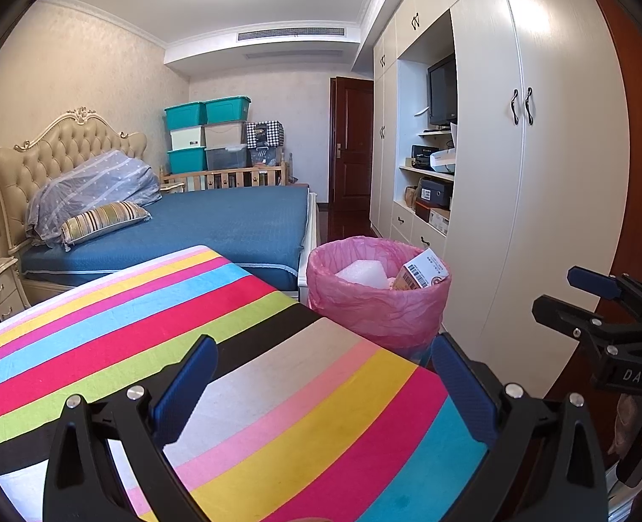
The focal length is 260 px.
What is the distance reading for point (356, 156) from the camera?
144.34 inches

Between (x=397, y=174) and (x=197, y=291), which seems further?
(x=397, y=174)

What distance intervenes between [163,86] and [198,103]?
745 millimetres

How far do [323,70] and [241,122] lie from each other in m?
1.662

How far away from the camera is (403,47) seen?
143.4cm

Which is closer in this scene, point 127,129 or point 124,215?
point 124,215

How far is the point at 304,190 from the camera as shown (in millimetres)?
2141

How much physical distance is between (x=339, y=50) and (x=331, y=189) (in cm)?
218.4

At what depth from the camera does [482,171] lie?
2.765ft

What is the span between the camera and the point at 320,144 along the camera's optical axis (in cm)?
380.0

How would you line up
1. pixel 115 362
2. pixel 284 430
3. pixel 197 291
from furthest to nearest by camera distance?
pixel 197 291, pixel 115 362, pixel 284 430

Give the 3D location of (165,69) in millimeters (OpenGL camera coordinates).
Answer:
(-2240, 2758, -2469)

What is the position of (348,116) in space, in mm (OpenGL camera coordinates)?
(401, 2148, -3431)

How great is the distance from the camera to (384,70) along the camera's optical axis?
2.007m

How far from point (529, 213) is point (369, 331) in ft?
2.241

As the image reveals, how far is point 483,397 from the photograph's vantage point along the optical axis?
6.4 cm

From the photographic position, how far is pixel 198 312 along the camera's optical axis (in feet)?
1.016

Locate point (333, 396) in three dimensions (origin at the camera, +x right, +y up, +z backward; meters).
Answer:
(0.011, -0.118, -0.207)

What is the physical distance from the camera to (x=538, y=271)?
0.573 meters

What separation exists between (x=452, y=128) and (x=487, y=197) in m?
0.451

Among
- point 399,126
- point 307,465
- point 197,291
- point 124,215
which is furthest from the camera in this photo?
point 399,126

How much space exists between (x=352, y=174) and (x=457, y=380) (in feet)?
12.967

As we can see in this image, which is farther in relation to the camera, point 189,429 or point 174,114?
point 174,114
